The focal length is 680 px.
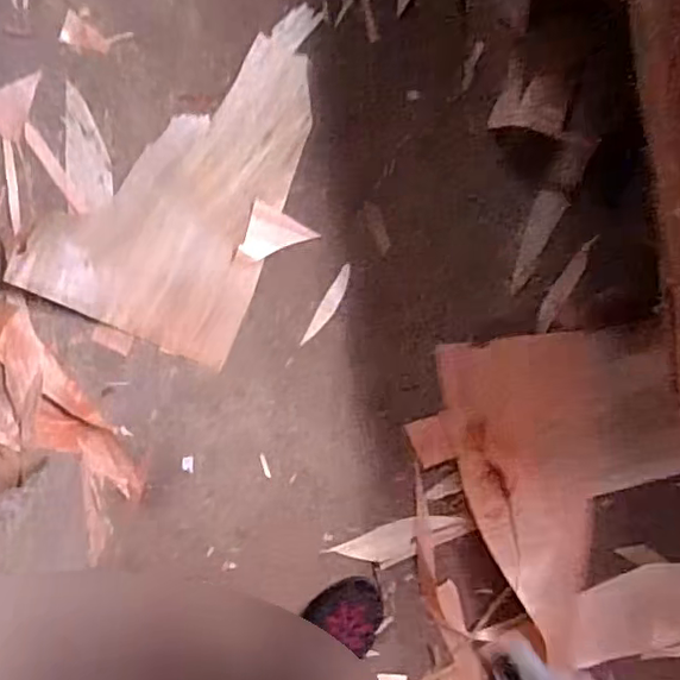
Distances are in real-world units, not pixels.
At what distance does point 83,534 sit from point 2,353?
25.3 cm

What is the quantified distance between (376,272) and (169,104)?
0.346 m

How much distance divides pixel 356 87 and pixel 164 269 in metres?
0.344

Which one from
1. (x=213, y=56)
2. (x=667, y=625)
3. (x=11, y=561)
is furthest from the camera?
(x=667, y=625)

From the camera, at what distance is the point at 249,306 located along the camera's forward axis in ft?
2.933

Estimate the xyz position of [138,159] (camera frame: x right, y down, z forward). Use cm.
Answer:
(-25.9, -23.1, 85.4)

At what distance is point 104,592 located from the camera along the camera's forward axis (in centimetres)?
89.8

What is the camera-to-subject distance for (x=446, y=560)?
37.31 inches

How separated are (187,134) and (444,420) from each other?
505mm

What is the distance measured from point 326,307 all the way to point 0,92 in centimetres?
49.6

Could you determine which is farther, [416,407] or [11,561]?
[416,407]

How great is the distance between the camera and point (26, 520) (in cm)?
69.1

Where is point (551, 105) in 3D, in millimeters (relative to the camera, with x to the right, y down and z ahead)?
(275, -306, 873)

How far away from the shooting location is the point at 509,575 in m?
0.903

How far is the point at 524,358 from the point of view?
0.923m

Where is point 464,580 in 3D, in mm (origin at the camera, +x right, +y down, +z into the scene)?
(170, 329, 950)

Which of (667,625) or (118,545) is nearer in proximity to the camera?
(118,545)

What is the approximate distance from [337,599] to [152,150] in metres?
0.647

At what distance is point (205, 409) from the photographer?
906 millimetres

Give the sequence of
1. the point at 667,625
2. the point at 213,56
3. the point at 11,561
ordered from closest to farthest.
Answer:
the point at 11,561, the point at 213,56, the point at 667,625

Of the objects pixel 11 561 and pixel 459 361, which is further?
pixel 459 361

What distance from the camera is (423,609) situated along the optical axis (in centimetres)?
96.1

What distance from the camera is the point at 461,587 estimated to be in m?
0.950
